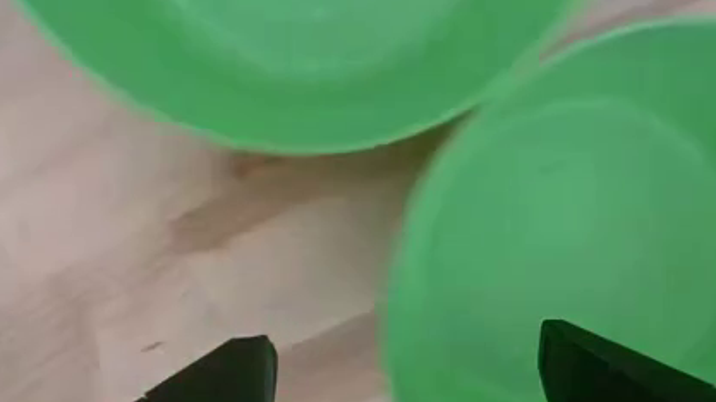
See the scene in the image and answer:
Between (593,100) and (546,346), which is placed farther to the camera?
(593,100)

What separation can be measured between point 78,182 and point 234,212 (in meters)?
0.04

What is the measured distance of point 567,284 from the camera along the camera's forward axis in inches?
6.49

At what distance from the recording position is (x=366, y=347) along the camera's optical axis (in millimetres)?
165

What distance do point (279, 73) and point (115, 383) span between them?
0.338 ft

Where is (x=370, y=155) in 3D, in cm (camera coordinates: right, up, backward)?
(0.3, 1.2, -15.4)

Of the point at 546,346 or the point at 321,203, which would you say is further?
the point at 321,203

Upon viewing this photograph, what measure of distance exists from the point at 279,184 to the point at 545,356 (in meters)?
0.08

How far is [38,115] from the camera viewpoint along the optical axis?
144 mm

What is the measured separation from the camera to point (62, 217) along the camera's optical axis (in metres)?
0.15

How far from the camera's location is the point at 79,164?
14.8 centimetres

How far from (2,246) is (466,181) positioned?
12.9 centimetres

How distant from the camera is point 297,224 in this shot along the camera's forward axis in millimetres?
156

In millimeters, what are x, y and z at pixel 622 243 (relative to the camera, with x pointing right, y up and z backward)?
(78, -13, -163)

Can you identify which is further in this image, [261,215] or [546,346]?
[261,215]

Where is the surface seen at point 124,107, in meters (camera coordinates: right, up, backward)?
(-0.061, 0.024, -0.146)

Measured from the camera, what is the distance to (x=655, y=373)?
78 mm

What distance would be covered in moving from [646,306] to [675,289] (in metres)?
0.01

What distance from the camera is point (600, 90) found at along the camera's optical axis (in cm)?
15.0

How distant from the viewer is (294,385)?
0.17 meters

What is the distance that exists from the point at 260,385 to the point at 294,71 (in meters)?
0.09
